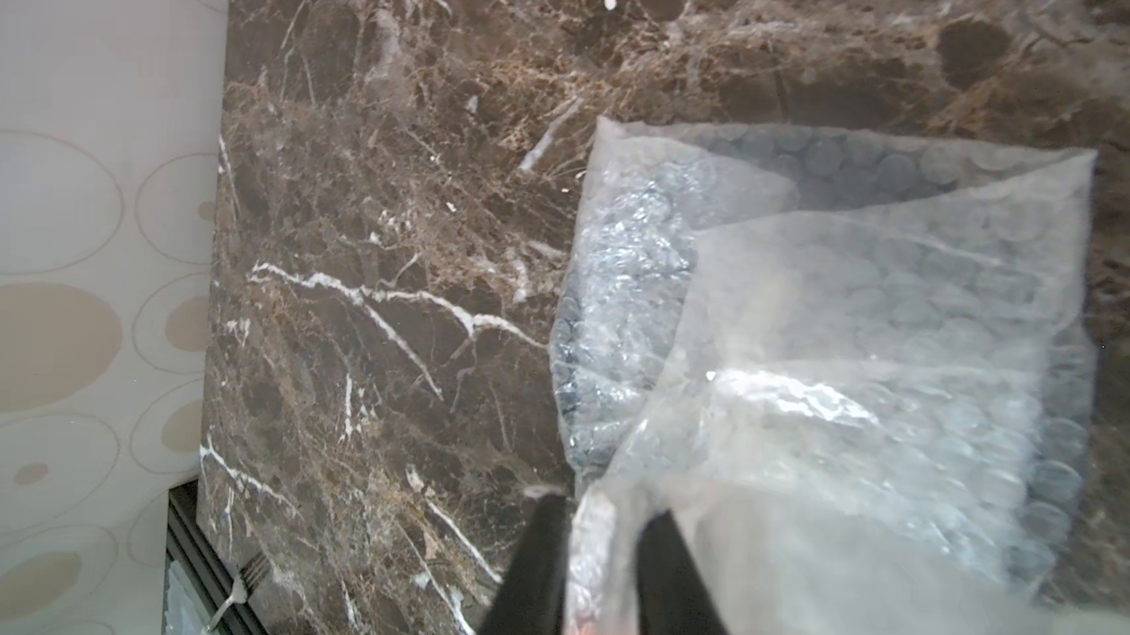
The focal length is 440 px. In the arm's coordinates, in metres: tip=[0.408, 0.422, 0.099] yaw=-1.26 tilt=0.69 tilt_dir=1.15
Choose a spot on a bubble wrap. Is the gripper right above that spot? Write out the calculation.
Bubble wrap: at (833, 343)
Going straight down, the gripper lands at: (690, 428)
Gap right in the picture ≈ 0.040 m
Gap up in the picture ≈ 0.029 m
Picture right, in the arm's axes = (cos(yaw), sin(yaw)) = (cos(-1.26), sin(-1.26)) = (0.306, -0.952)
Picture up, in the arm's axes = (-sin(yaw), cos(yaw)) = (0.952, 0.306)
Move = gap right × picture right + gap up × picture up = 0.040 × (0.306, -0.952) + 0.029 × (0.952, 0.306) = (0.040, -0.029) m
Target = tip + move = (0.408, 0.422) + (0.040, -0.029) = (0.448, 0.393) m
Length of the move = √(0.040² + (-0.029)²) = 0.049 m
Lined up (within 0.02 m)? 0.049 ≥ 0.02, so no
